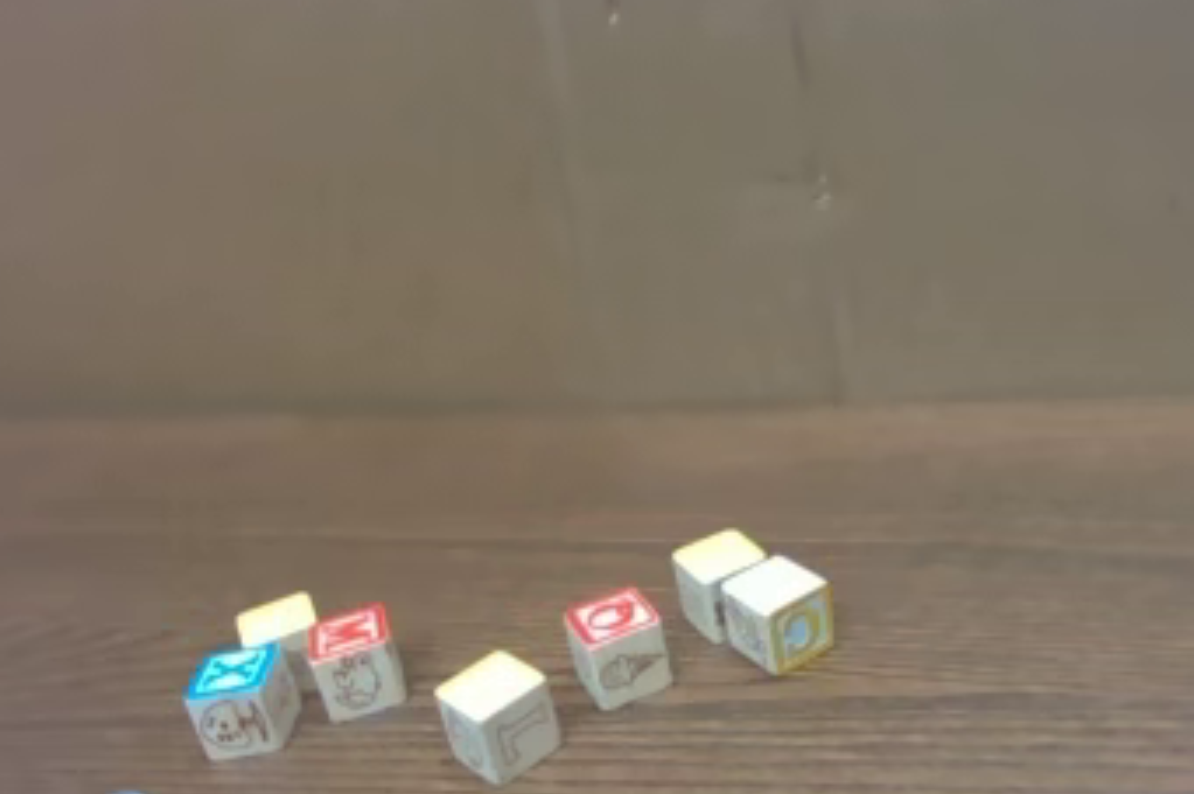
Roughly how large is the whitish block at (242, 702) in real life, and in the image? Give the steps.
True size ≈ 4.2 cm
Endpoints: (223, 651), (262, 752)
Size in the image = sqrt((262 - 223)^2 + (752 - 651)^2) = 108 px
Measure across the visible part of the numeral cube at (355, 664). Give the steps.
True size ≈ 4.0 cm
Endpoints: (341, 613), (369, 711)
Size in the image = sqrt((369 - 341)^2 + (711 - 613)^2) = 102 px
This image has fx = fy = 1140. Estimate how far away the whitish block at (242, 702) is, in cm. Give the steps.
Depth = focal length * true size / size in the image = 1140 * 4.2 / 108 = 44.3 cm
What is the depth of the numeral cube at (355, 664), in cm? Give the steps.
Depth = focal length * true size / size in the image = 1140 * 4.0 / 102 = 44.7 cm
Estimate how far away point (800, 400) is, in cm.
66.6
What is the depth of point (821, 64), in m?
0.581
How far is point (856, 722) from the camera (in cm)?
39.7
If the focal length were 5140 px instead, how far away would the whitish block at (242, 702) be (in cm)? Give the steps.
Depth = focal length * true size / size in the image = 5140 * 4.2 / 108 = 199.9 cm
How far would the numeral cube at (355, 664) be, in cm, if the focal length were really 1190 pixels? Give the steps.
Depth = focal length * true size / size in the image = 1190 * 4.0 / 102 = 46.7 cm
